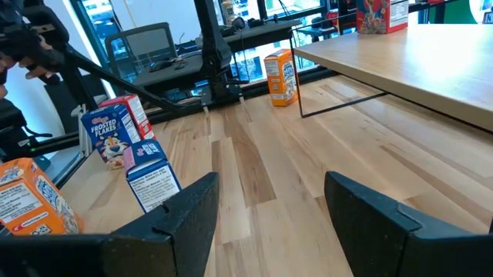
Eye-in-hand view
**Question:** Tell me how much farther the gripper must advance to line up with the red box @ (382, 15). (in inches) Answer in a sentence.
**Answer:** The approach depth from the fingertips to the red box @ (382, 15) is about 13.5 in.

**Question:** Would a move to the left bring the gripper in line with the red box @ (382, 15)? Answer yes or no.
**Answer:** no

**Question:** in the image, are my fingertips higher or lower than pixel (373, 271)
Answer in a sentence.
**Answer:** The fingertips are higher in the image.

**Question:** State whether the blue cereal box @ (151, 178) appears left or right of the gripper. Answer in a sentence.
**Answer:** Relative to my fingers, the blue cereal box @ (151, 178) is on my left.

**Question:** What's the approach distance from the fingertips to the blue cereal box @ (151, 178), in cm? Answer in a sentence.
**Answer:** Counting only the direction the gripper points, the blue cereal box @ (151, 178) is ahead of the jaw tips by 11.0 cm.

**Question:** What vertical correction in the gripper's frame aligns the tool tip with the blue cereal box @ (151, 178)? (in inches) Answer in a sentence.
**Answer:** In the gripper's own frame, the vertical correction needed to align with the blue cereal box @ (151, 178) is 2.4 in down.

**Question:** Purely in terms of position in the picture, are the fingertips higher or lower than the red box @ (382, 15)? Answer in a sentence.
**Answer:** The fingertips are lower in the picture.

